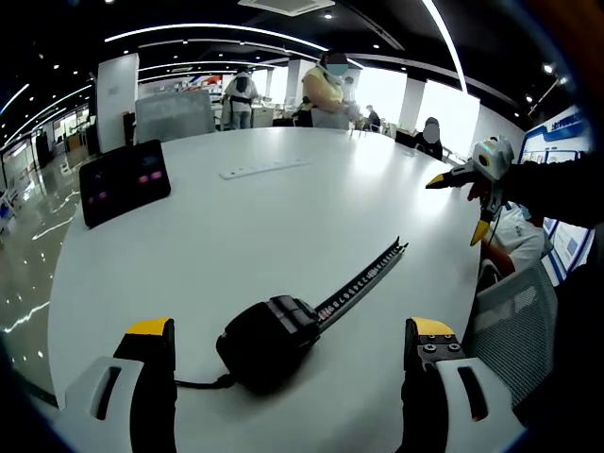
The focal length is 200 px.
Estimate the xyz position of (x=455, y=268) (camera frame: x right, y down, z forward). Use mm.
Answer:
(331, 79, 313)

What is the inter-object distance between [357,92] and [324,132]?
536.2 centimetres

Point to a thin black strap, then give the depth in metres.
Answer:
[195, 382], 0.135 metres

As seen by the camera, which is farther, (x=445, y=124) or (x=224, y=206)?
(x=445, y=124)

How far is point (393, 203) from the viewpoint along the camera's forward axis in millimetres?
503

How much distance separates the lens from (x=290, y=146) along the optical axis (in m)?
0.805

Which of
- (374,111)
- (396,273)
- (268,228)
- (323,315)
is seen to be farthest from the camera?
(374,111)

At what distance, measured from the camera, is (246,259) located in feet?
0.930

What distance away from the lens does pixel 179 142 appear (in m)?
0.771

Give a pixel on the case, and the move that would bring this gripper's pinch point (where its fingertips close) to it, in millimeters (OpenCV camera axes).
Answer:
[269,339], offset (-21, 12, 0)

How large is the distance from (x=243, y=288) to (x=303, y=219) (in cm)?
18.6

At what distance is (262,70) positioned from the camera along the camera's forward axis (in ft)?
17.157

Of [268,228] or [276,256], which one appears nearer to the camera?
[276,256]

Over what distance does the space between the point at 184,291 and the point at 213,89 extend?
6.613 meters

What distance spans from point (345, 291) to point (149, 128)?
3.733 ft

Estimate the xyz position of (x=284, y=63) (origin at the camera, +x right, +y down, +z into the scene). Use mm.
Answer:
(-405, -5589, 4942)

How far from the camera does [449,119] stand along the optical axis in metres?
3.271

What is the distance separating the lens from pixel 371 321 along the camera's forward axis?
0.226 m

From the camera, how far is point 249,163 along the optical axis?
1.915 feet
